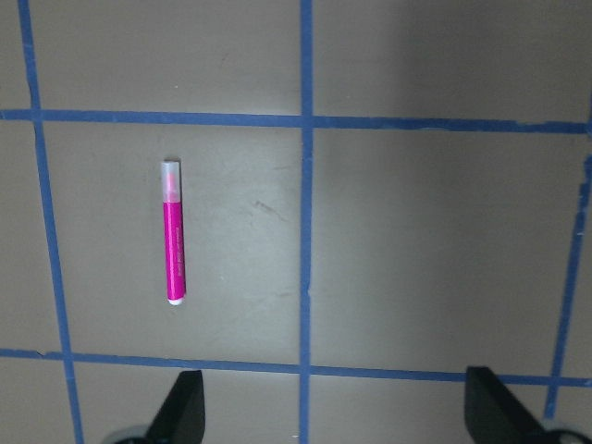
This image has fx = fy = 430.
Query: So how far away from us is pixel (38, 253) in this picture (cm)? A rough figure will do.
Result: 41 cm
Query: So how far away from us is pixel (236, 137) in this picture (cm)? A rough figure will do.
Result: 37 cm
Query: So how far away from us is pixel (138, 121) in this picture (cm)? A rough figure will do.
Result: 37 cm
Query: So how far away from us is pixel (102, 404) in this picture (cm)? A rough figure will do.
Result: 45 cm
Query: So how far away from us is pixel (63, 284) in this picture (cm)? A rough figure will do.
Result: 41 cm
Query: So how far away from us is pixel (79, 287) in this picture (cm)? A rough figure will do.
Result: 41 cm
Query: From this vantage point, how far off is pixel (221, 191) (cm)? A rough figure will do.
Result: 38 cm
